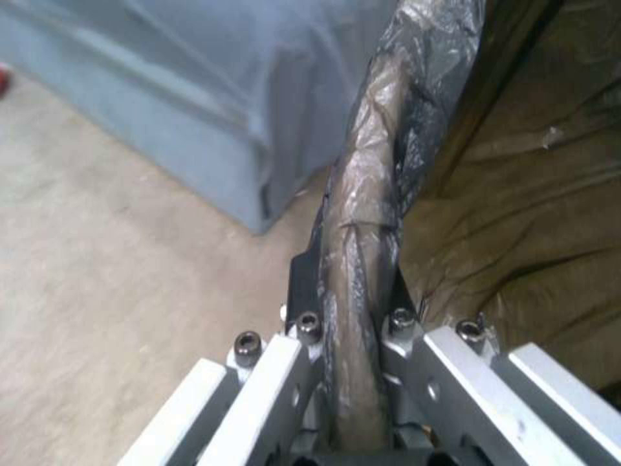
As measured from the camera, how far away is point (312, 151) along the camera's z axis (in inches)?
16.47

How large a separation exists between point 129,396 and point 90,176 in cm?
36.1

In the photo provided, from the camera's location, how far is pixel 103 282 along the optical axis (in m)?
0.479

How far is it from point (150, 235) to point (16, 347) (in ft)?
0.656

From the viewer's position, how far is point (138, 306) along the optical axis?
0.463m

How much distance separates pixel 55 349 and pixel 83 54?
351 mm

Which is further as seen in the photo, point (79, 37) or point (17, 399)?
point (79, 37)

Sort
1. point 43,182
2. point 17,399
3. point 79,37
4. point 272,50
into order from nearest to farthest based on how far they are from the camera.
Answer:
point 272,50, point 17,399, point 79,37, point 43,182

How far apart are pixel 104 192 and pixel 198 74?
33.7 centimetres

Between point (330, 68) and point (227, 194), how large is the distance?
0.767 ft

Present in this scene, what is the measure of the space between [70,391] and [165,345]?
4.47 inches

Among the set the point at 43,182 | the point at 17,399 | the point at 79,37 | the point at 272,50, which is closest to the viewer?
the point at 272,50

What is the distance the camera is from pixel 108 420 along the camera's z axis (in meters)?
0.379

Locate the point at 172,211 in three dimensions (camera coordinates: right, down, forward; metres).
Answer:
(-0.240, -0.035, 0.567)

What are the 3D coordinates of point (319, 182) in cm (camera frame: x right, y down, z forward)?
(2.6, -8.3, 64.6)

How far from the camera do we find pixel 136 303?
465 millimetres

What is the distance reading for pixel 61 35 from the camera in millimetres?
517

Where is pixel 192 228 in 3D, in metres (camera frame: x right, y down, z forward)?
(-0.198, -0.011, 0.549)

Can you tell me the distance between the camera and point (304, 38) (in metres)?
0.340

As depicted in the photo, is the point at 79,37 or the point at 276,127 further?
the point at 79,37

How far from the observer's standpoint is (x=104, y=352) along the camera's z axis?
42.2cm

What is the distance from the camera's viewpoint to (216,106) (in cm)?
38.6

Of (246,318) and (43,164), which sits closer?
(246,318)
